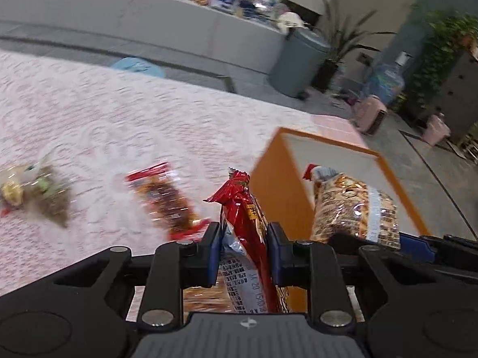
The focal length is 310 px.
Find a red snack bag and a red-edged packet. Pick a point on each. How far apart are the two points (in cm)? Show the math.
Red snack bag: pixel (242, 207), depth ≈ 14.2 cm
Red-edged packet: pixel (165, 199), depth ≈ 36.8 cm
Gap in the image plane ≈ 10.4 cm
Depth gap = 36.8 − 14.2 = 22.6 cm
Straight-line distance = √(gap in the image plane² + depth gap²) = √(10.4² + 22.6²) = 24.9 cm
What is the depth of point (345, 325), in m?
0.05
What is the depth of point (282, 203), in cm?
35.4
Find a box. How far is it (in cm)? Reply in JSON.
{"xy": [279, 179], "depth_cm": 37.2}
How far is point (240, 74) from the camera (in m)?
1.80
